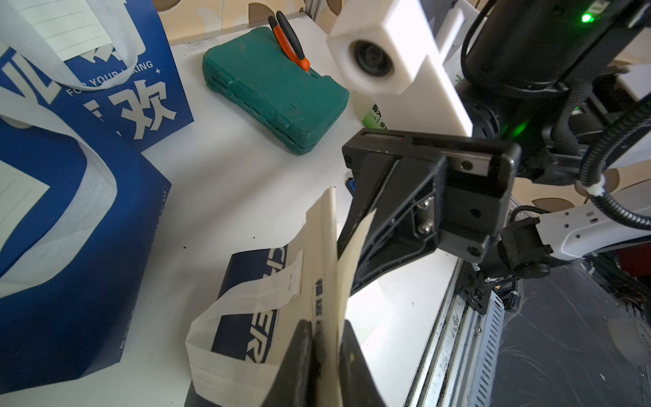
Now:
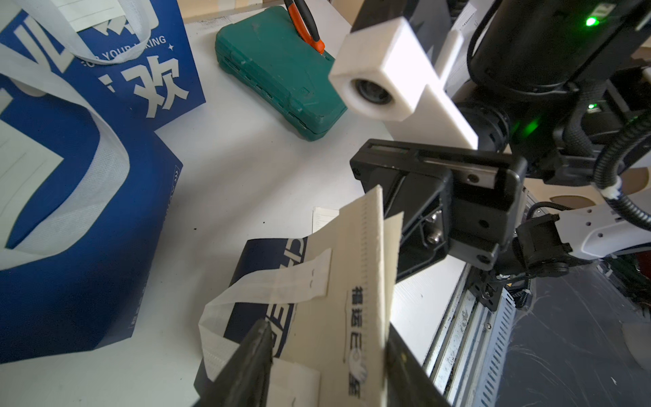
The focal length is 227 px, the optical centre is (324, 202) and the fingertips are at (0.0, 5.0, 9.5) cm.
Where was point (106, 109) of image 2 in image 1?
[93, 136]
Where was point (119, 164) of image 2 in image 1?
[106, 189]
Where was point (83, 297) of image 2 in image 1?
[70, 325]
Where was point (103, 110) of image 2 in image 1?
[90, 137]
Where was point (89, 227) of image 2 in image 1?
[75, 253]
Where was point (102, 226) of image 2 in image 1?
[89, 251]
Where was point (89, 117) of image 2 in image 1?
[76, 145]
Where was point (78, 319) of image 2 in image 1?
[64, 348]
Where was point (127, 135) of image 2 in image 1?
[114, 159]
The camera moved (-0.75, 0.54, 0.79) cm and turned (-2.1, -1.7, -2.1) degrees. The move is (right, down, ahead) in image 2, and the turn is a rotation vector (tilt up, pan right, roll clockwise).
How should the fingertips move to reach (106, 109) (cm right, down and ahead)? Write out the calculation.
Match in image 1: (93, 136)
Lens distortion: small, but non-square pixels can throw off triangulation
Depth ≈ 18.8 cm
Right of the camera ≈ -18.1 cm
Down from the camera ≈ -7.3 cm
Offset = (right, down, depth) − fingertips = (-18.1, -7.3, 18.8) − (0.0, 5.0, 9.5) = (-18.1, -12.3, 9.3) cm
Would the fingertips close on that exact spot? no
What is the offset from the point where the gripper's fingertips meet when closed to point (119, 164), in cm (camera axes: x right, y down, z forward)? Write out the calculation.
Match in image 1: (106, 189)
Lens distortion: small
With the camera's turn undone = (106, 189) rotated by (2.1, 1.7, 2.1) degrees = (119, 173)
Shift in y = 173 − 164 = 9 px, too small to triangulate
Depth ≈ 19.7 cm
Right of the camera ≈ -17.9 cm
Down from the camera ≈ -3.1 cm
Offset = (right, down, depth) − fingertips = (-17.9, -3.1, 19.7) − (0.0, 5.0, 9.5) = (-17.9, -8.1, 10.2) cm
Would the fingertips close on that exact spot? no
